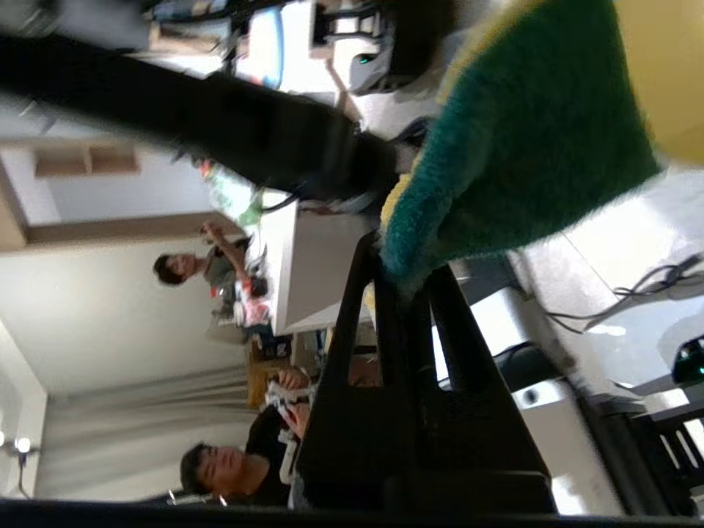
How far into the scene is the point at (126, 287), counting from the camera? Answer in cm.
368 cm
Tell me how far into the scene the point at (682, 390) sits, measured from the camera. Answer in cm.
90 cm
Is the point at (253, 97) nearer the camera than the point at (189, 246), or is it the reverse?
the point at (253, 97)
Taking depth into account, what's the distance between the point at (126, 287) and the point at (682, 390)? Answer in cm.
368 cm
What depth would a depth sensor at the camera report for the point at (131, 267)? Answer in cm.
358 cm
